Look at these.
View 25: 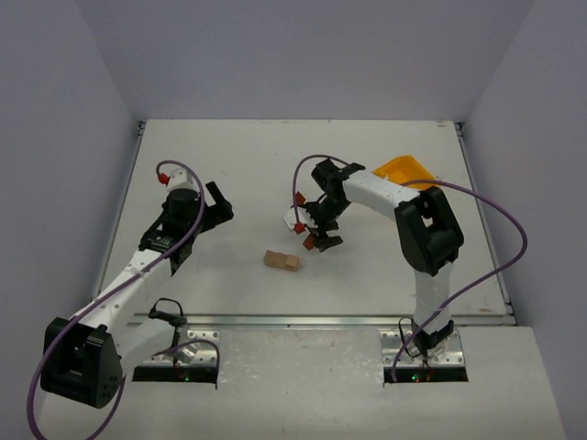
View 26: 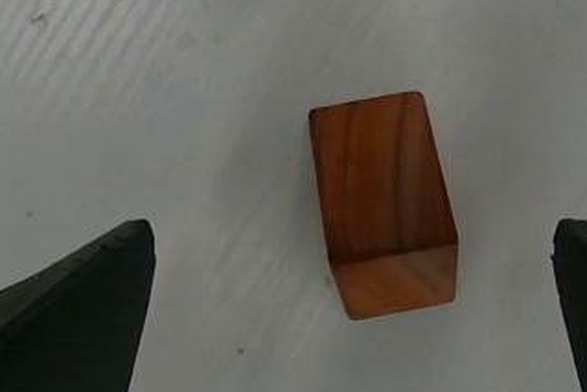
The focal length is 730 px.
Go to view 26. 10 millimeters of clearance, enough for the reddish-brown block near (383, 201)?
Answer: no
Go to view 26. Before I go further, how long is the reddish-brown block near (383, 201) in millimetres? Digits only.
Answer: 53
